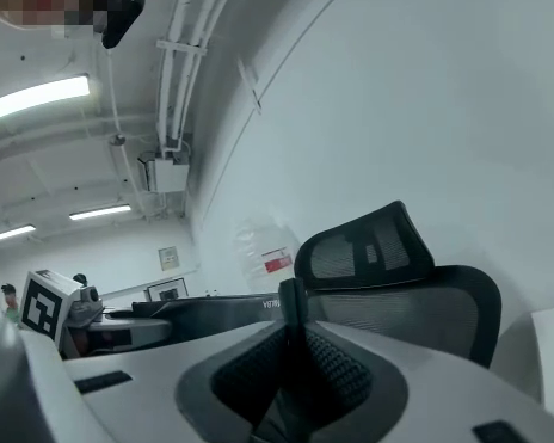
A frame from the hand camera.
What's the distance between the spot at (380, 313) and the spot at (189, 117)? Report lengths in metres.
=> 3.289m
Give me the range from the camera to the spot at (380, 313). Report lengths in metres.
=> 0.326m
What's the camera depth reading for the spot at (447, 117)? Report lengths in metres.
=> 0.345m
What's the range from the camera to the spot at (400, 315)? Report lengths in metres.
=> 0.284m
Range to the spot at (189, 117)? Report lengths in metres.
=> 2.527m
